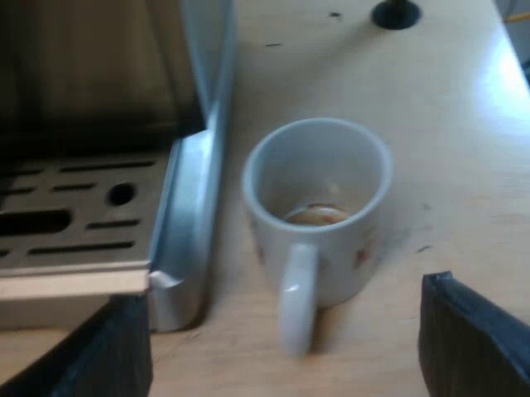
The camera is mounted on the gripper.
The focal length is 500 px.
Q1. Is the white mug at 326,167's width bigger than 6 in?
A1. No.

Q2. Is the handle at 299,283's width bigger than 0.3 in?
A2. Yes.

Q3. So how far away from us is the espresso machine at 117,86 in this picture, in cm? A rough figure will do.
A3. Roughly 34 cm.

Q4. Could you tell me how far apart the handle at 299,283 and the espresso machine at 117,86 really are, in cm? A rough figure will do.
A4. My estimate is 18 cm.

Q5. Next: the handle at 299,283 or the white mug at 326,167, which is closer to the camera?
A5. The handle.

